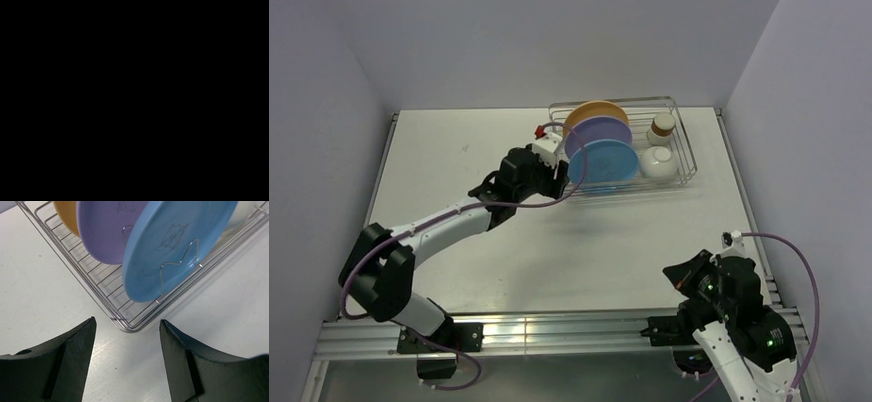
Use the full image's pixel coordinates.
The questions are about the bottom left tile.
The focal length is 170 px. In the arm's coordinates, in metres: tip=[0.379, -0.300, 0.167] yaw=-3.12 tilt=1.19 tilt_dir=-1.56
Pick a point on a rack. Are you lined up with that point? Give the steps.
Rack: at (100, 305)
Going straight down, the gripper lands at: (129, 337)
Error right in the picture: about -0.057 m
Error up in the picture: about 0.059 m
Picture right, in the arm's axes = (cos(yaw), sin(yaw)) = (cos(-3.12), sin(-3.12)) = (-1.000, -0.022)
Picture up, in the arm's axes = (-sin(yaw), cos(yaw)) = (0.022, -1.000)
Move = error right * picture right + error up * picture up = -0.057 * (-1.000, -0.022) + 0.059 * (0.022, -1.000) = (0.058, -0.058) m
Target = tip + move = (0.379, -0.300) + (0.058, -0.058) = (0.437, -0.358) m
Distance to move = sqrt(0.058^2 + (-0.058)^2) = 0.082 m
Lined up (within 0.02 m)? 0.082 >= 0.02, so no
